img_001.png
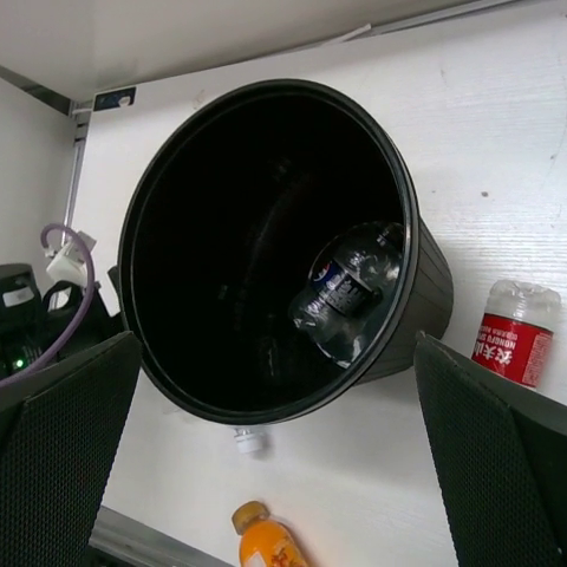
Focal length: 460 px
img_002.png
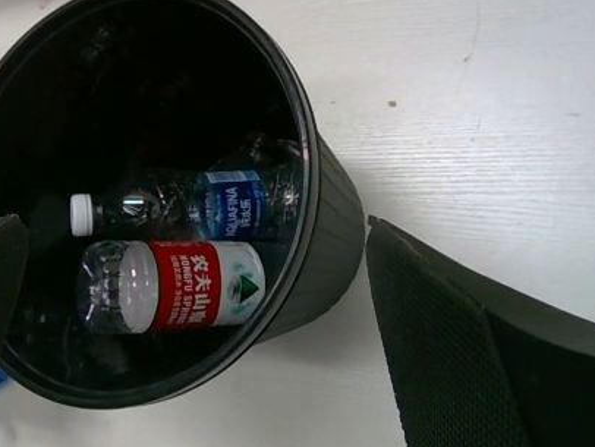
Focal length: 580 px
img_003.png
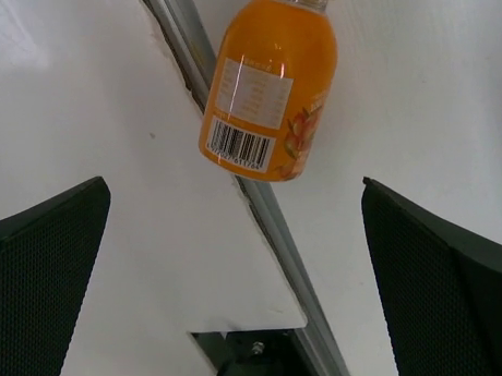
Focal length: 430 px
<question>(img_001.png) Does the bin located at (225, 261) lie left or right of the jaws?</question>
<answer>left</answer>
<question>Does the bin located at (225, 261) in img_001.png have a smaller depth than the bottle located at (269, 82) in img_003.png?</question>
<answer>No</answer>
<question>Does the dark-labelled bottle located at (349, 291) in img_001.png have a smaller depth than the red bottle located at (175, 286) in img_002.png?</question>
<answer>No</answer>
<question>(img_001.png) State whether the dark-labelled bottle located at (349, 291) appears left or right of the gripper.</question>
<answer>right</answer>
